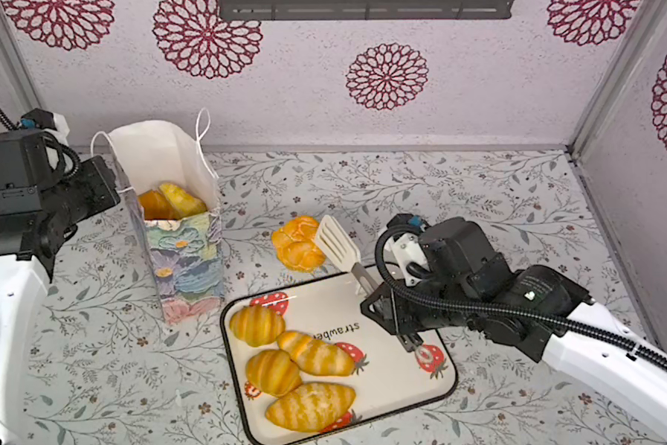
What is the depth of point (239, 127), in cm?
124.3
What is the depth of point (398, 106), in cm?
121.3
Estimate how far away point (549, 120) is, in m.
1.244
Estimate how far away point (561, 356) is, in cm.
50.7
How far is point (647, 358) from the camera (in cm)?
47.3
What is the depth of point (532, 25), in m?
1.056
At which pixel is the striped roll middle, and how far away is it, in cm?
(326, 358), 89.4 cm
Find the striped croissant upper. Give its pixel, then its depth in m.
(181, 201), 0.952 m
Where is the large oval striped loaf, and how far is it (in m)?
(311, 406), 0.832 m
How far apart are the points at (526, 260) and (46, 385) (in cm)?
88.2
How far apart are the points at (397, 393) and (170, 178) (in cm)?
54.1
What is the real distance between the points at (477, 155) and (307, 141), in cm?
38.5
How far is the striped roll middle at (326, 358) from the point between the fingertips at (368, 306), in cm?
17.6
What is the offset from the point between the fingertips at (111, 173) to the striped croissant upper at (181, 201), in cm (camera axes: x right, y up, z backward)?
6.7, -3.9, -15.9
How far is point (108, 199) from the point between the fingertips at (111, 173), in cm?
10.9
